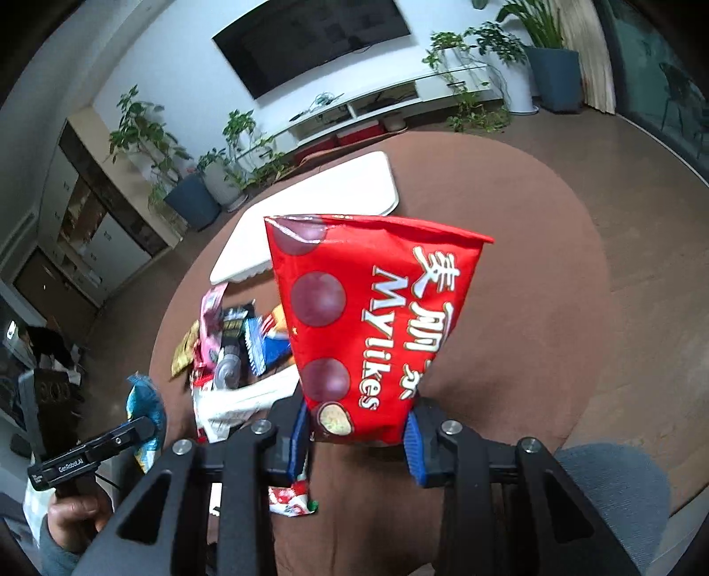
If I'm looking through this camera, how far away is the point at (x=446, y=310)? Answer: around 0.073 m
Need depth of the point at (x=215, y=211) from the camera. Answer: around 2.274 m
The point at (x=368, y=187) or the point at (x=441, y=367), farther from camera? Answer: the point at (x=368, y=187)
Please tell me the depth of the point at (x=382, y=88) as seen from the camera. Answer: around 1.361 m
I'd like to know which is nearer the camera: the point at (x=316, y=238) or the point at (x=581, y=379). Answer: the point at (x=316, y=238)
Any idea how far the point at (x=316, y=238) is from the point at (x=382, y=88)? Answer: around 1.932 m
